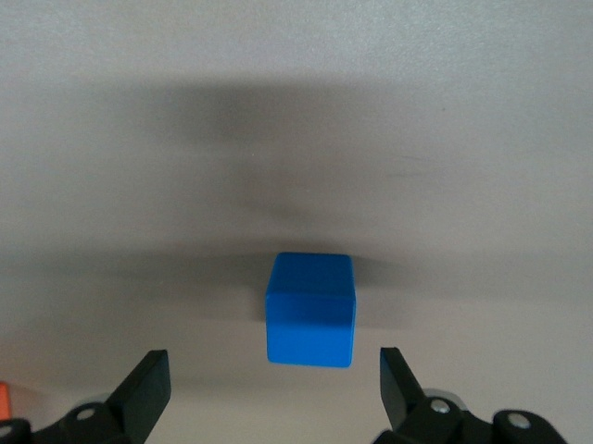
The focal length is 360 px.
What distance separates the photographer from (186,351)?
0.917 ft

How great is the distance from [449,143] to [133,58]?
0.603 feet

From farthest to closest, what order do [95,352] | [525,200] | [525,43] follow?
1. [95,352]
2. [525,200]
3. [525,43]

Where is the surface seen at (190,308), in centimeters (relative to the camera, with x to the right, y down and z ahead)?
(-8.0, 6.3, 26.3)

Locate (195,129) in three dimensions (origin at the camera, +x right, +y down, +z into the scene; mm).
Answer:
(-61, -56, 211)

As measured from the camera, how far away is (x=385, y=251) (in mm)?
233

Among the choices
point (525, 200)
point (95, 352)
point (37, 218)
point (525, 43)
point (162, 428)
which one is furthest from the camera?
point (162, 428)

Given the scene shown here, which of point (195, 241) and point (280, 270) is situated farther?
point (195, 241)

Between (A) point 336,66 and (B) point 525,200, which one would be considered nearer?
(A) point 336,66

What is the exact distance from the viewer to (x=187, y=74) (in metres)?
0.199

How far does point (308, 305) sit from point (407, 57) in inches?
5.62

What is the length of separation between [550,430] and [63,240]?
11.05 inches

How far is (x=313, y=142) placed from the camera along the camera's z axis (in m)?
0.209

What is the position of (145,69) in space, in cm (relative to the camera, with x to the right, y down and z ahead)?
(-8.6, -8.6, 20.0)

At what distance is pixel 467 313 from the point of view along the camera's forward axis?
0.246 metres

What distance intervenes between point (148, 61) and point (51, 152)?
8.9 centimetres

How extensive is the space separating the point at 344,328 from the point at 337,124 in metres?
0.115

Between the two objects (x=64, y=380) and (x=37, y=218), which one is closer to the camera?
(x=37, y=218)

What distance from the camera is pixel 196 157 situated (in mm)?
218

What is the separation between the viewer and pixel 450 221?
0.726 feet

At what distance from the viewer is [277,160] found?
0.215m

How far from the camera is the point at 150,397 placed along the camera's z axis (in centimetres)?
12.9

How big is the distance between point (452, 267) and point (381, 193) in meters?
0.071
